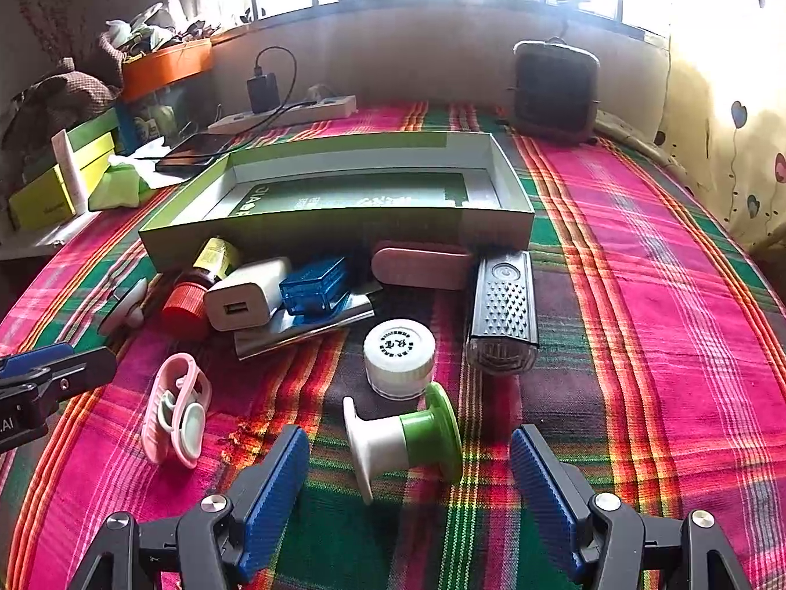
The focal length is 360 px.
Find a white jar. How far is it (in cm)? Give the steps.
Position in the image: (400, 356)
Edge pixels: (399, 319), (399, 400)
Apparent size = 400 - 319 = 81 px
True size ≈ 3.1 cm
Distance from the camera = focal length × true size / apparent size = 360 × 3.1 / 81 = 13.8 cm
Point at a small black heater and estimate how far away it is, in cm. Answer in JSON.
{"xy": [556, 92], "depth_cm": 32.7}
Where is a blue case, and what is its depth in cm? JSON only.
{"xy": [316, 284], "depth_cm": 14.0}
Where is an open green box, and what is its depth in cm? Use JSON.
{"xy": [345, 194], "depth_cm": 25.1}
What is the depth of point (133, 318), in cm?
16.2
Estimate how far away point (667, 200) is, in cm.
27.0
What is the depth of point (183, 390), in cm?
11.9
